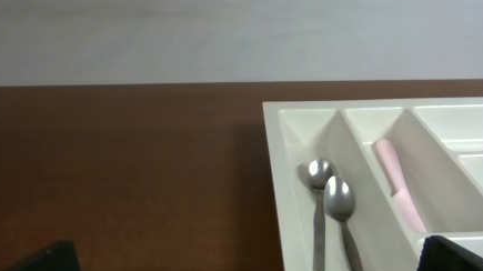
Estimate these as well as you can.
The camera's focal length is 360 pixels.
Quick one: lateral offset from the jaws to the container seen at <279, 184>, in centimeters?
Best guess: 2 cm to the right.

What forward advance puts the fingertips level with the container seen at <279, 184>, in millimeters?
Something like 188 mm.

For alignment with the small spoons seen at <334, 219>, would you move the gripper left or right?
Right.

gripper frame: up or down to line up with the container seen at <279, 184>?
To aim directly at the container seen at <279, 184>, the end effector must shift, in its own frame, down.

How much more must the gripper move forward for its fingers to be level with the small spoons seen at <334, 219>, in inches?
That'd be 8 in.

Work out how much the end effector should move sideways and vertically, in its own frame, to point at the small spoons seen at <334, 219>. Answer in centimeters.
Move the gripper 8 cm to the right and 15 cm down.

